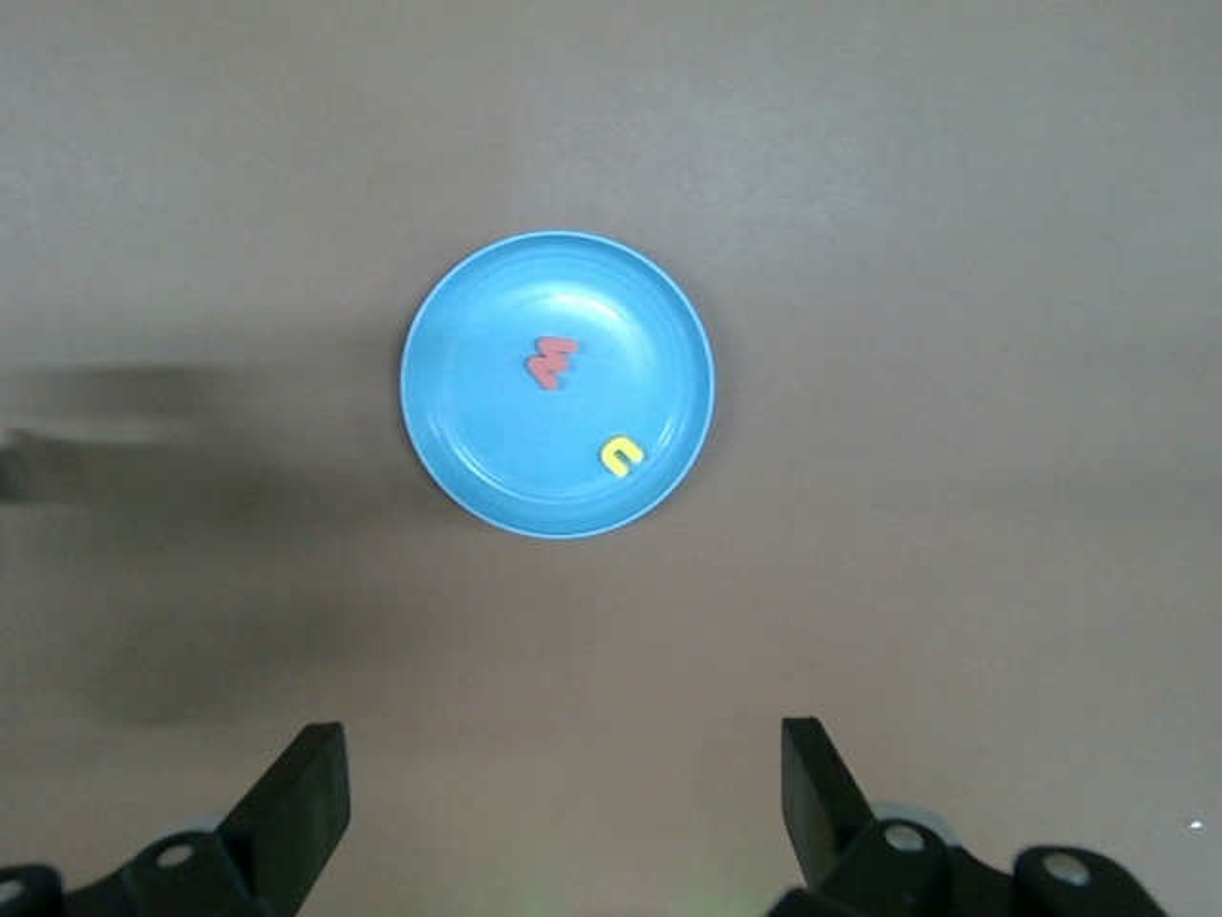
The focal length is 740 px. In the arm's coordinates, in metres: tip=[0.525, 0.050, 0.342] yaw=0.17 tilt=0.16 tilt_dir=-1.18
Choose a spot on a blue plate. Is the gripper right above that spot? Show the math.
Blue plate: at (558, 377)
Spot straight below the gripper: (575, 415)
Offset right in the image ≈ -0.011 m
Offset up in the image ≈ 0.026 m
Image right, in the arm's axes = (cos(yaw), sin(yaw)) = (cos(0.17), sin(0.17)) = (0.986, 0.169)
Image up, in the arm's axes = (-sin(yaw), cos(yaw)) = (-0.169, 0.986)
Move = offset right × image right + offset up × image up = -0.011 × (0.986, 0.169) + 0.026 × (-0.169, 0.986) = (-0.015, 0.024) m
Target = tip + move = (0.525, 0.050) + (-0.015, 0.024) = (0.510, 0.074) m
Length of the move = √((-0.015)² + 0.024²) = 0.028 m
Lined up (within 0.02 m)? 0.028 ≥ 0.02, so no
